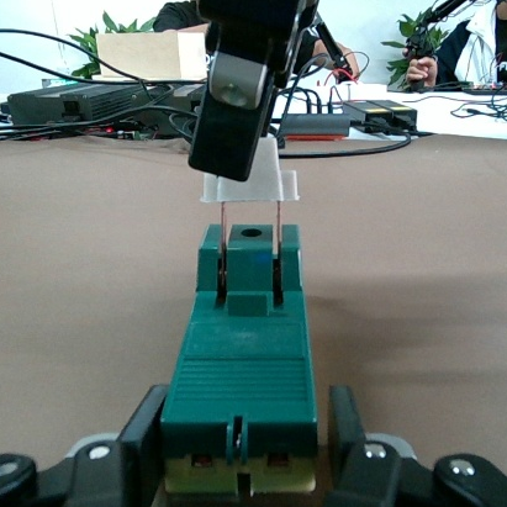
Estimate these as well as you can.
The switch: how wide?
=> 4.2 cm
Depth reading at the switch?
=> 14.6 cm
